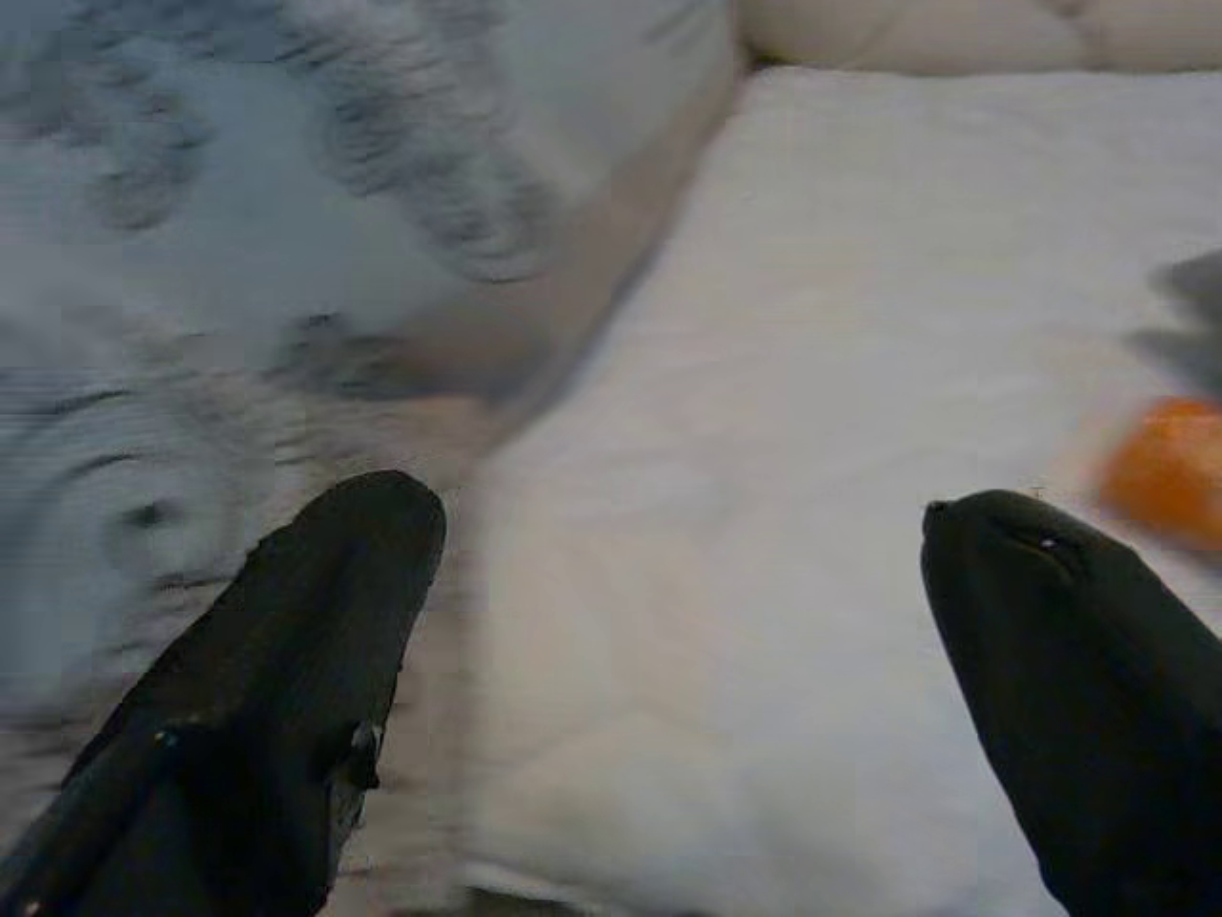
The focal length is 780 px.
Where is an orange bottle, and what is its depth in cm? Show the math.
Pixel: (1169, 470)
Edge pixels: (1159, 402), (1159, 537)
Size in pixels = 537 − 402 = 135 px
Physical size ≈ 6.1 cm
Distance from the camera = focal length × physical size ÷ size in pixels = 780 × 6.1 ÷ 135 = 35.2 cm
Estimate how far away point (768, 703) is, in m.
0.31
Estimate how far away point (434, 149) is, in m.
0.33
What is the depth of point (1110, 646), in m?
0.07
